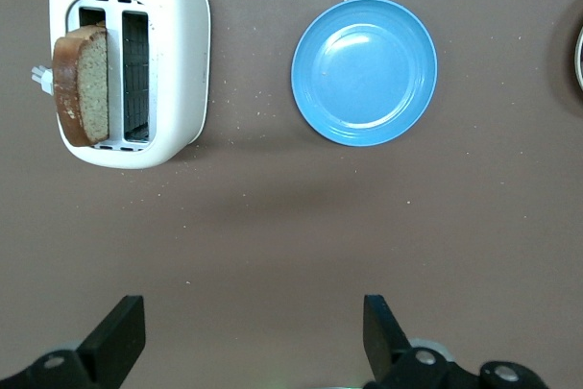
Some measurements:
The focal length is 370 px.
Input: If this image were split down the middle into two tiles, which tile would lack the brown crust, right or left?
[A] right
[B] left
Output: [A]
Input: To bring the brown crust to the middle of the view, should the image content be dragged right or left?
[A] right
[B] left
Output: [A]
